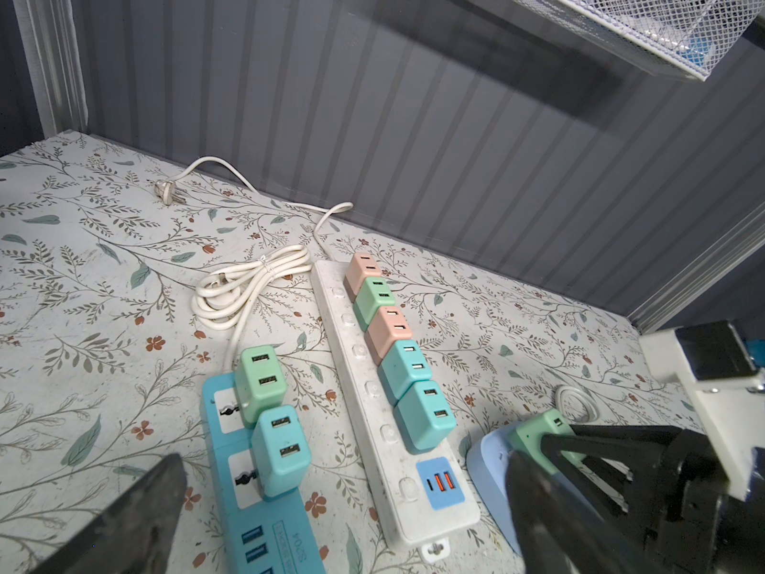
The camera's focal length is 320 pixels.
Q: If someone wants to set a spoon beside the long white power strip seen at (419,527) on the side opposite the gripper, which side, left or right, in the camera's view should they use?
a. left
b. right
A: b
Q: Nudging the green plug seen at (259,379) so it sits further from the image's vertical centre line means moving it which way, right or left?
a. left
b. right
A: a
Q: Using column numbers that increase to the right, is the column of the blue socket cube seen at (282,453) the bigger number compared with the long white power strip seen at (419,527)?
a. no
b. yes
A: a
Q: From the wrist camera's view, if the gripper slides left, is it moving toward or away from the teal power strip seen at (269,539)?
a. toward
b. away from
A: a
